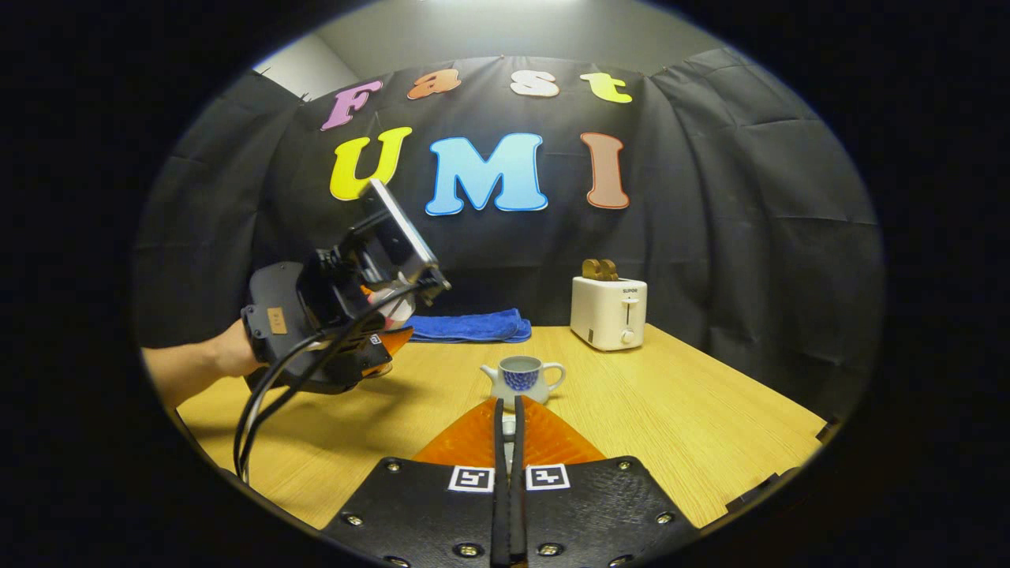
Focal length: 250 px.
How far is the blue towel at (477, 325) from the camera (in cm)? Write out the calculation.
True size ≈ 30.9 cm
Opposite edges: (413, 326), (530, 325)
Apparent size = √((530 - 413)² + (326 - 325)²) = 117 px
Distance = focal length × true size / apparent size = 250 × 30.9 / 117 = 66.0 cm
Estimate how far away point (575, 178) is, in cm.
67.6
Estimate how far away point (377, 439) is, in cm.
21.4
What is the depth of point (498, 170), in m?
0.672
